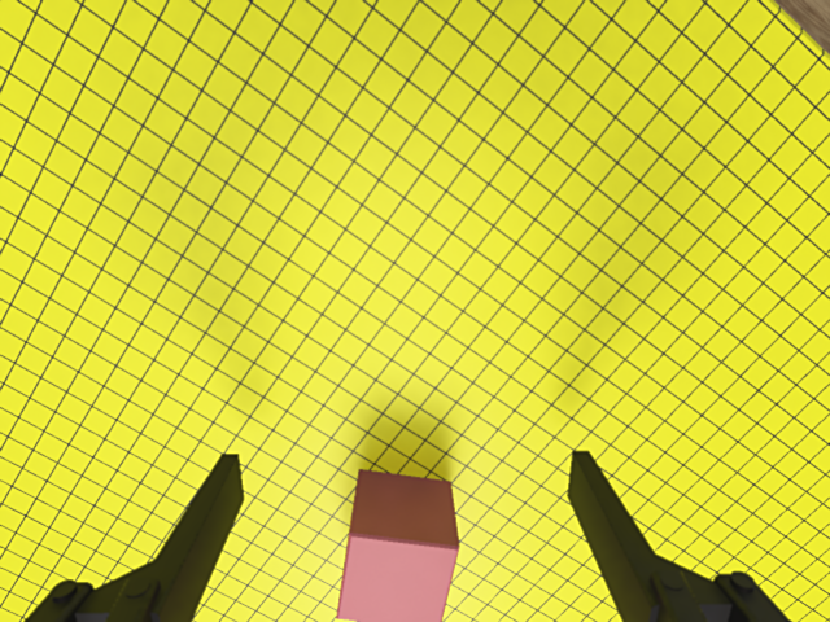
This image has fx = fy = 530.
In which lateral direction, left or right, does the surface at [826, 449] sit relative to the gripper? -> The surface at [826, 449]? right.
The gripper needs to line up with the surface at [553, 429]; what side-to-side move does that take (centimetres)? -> 5.1cm to the right, more or less.
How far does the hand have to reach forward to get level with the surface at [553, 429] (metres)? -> 0.021m ahead.
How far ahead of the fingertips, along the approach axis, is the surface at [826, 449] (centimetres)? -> I'd say 2.1cm.
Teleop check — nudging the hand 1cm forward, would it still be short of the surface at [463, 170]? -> yes
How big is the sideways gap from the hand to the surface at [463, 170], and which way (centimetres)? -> It's 1.7cm to the right.
